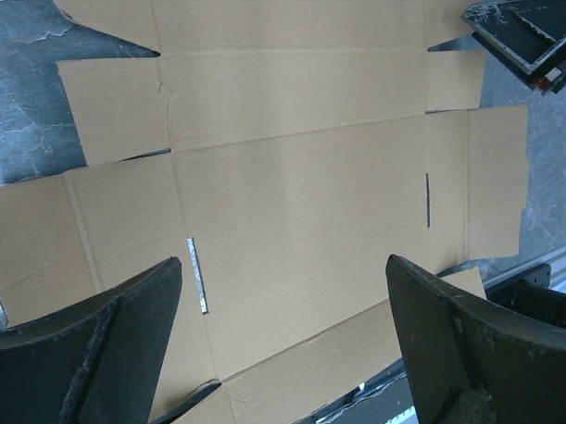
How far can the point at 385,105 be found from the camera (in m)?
0.333

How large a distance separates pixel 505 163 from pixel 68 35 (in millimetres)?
414

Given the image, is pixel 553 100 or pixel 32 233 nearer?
pixel 32 233

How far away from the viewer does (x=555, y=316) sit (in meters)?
0.442

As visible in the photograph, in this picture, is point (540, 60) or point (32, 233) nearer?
point (32, 233)

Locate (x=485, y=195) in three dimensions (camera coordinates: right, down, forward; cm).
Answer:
(23.3, -1.9, 41.1)

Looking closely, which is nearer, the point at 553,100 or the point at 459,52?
the point at 459,52

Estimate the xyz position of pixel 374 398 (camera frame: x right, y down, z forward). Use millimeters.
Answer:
(98, 199, 381)

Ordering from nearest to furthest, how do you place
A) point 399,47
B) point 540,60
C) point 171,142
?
point 171,142, point 540,60, point 399,47

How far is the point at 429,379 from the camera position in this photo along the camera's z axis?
10.2 cm

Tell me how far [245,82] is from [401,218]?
0.207 m

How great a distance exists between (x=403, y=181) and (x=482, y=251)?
168mm

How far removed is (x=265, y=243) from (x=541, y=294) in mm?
406

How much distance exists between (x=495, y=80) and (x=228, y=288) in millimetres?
388

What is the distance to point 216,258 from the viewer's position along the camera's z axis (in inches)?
10.51

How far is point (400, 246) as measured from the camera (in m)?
0.372

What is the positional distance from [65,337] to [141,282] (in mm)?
39

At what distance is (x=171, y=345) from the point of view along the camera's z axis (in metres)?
0.258

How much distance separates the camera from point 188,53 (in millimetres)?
236

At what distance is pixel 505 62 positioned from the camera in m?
0.361

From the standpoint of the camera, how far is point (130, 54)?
219 millimetres

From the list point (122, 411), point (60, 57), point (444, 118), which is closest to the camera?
point (122, 411)

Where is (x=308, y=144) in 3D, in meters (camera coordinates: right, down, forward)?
(0.021, -0.054, 0.295)
